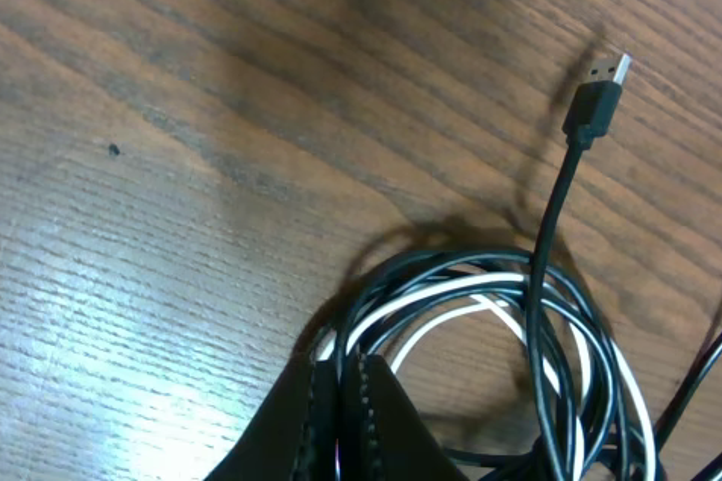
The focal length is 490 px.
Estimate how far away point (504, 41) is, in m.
0.17
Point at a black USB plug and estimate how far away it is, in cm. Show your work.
Position in the image: (599, 91)
Endpoints: (577, 91), (617, 106)
Apparent size = √((617 - 577)² + (106 - 91)²) = 43 px
Real size ≈ 1.4 cm
Distance = focal length · real size / apparent size = 490 · 1.4 / 43 = 16.0 cm
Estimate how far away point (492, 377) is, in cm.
19.7
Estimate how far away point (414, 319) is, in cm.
18.4
